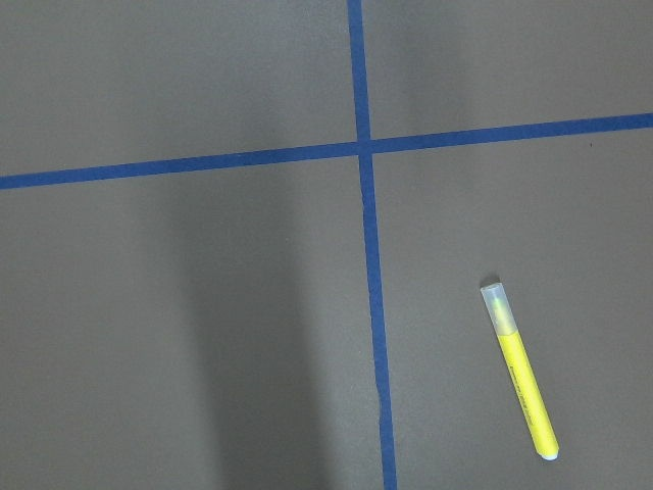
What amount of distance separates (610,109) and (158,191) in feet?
1.10

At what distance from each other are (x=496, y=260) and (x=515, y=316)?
0.146 feet

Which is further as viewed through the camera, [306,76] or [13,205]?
[13,205]

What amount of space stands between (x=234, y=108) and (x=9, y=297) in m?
0.23

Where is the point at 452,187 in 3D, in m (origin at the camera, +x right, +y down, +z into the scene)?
(0.092, -0.041, 0.343)

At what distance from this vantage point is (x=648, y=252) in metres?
0.34

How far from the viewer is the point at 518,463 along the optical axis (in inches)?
14.02

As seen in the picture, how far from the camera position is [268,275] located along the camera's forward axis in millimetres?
359

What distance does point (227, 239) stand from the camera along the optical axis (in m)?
0.36

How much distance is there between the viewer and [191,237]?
1.184 feet

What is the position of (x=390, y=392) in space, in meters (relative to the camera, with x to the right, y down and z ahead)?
(0.048, 0.114, 0.359)

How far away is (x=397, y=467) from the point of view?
363mm

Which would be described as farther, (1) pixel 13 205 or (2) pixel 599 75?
(1) pixel 13 205

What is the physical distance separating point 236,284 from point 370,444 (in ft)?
0.53

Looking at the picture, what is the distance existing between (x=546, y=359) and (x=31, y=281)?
402mm

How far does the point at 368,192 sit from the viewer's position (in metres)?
0.35

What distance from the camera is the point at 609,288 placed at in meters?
0.34

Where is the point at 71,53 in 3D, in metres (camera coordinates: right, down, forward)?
(-0.194, -0.144, 0.357)

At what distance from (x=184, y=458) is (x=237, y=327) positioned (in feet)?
0.38

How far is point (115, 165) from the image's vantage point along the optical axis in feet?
1.18
